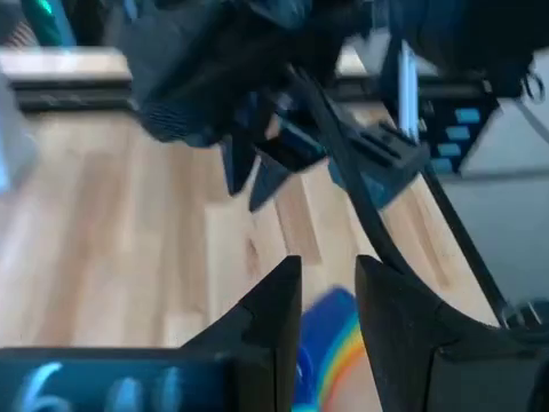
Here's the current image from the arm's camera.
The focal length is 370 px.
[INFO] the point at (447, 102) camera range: 71 cm
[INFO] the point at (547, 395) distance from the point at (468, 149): 89 cm
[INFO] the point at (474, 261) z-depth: 45 cm
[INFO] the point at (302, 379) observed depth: 29 cm
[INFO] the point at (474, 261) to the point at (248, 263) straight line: 28 cm
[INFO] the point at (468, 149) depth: 81 cm
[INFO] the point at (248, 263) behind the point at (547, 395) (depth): 41 cm
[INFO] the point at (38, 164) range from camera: 53 cm
